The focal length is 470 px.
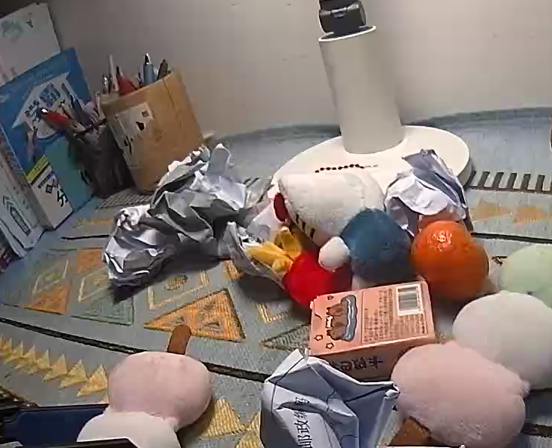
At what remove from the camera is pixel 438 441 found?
14.4 cm

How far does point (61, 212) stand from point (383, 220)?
0.50 m

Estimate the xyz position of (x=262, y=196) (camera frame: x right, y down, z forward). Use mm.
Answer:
(-11, -21, 362)

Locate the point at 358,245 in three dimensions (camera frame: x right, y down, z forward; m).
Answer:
(0.041, 0.010, 0.231)

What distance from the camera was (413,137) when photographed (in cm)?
37.7

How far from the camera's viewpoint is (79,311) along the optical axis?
35.8cm

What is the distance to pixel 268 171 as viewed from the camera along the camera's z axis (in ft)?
1.49

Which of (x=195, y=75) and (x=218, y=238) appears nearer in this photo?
(x=218, y=238)

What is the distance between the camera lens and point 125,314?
32.4 centimetres

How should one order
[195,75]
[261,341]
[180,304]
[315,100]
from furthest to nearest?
1. [195,75]
2. [315,100]
3. [180,304]
4. [261,341]

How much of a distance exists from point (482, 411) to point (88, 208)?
0.56 meters

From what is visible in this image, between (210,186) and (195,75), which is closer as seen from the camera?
(210,186)

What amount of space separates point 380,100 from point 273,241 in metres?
0.16

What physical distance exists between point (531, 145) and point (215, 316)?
28.3 cm

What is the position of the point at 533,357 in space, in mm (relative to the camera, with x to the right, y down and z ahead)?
(95, 46, 148)

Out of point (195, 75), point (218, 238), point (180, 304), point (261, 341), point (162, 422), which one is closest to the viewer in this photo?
point (162, 422)

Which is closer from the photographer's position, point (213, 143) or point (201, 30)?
point (201, 30)

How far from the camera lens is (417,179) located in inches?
9.49

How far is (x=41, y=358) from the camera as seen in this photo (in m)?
0.32

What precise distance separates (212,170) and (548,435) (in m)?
0.27

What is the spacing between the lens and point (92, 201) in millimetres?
619

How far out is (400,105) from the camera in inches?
16.58

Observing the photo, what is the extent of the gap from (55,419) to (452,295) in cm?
20.2
